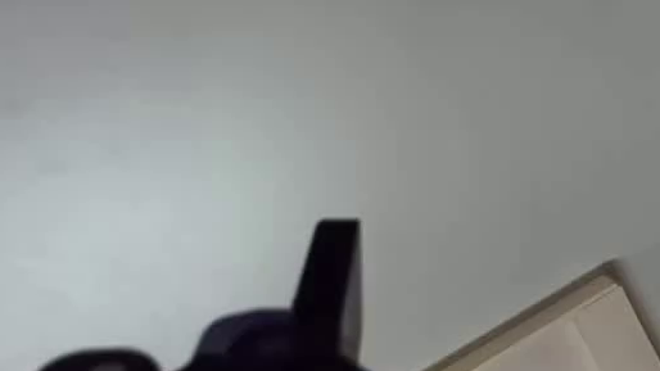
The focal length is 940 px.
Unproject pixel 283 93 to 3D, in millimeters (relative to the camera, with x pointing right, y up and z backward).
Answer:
(-28, 57, -581)

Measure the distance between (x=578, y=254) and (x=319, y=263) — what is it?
0.520 meters

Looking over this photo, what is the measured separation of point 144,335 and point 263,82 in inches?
6.93

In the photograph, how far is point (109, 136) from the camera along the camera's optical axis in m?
0.577

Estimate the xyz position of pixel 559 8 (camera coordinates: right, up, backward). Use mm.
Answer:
(147, 114, -587)

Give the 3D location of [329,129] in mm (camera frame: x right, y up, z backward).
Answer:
(0, 35, -590)

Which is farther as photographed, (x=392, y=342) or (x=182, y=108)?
(x=392, y=342)

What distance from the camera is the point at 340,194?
0.601 m

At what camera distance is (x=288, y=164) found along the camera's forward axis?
593 mm

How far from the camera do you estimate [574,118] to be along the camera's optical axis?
0.606 m

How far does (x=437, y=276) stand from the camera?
62.2 centimetres

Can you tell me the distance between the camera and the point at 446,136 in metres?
0.599

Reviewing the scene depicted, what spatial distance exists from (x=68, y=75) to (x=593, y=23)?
32.4 cm

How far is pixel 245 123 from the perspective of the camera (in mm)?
584

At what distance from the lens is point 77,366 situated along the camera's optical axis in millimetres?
111

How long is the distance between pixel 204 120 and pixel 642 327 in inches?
13.12

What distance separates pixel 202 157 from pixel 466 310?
0.662ft

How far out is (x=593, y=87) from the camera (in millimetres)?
602

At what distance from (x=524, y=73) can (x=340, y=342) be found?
0.489 meters
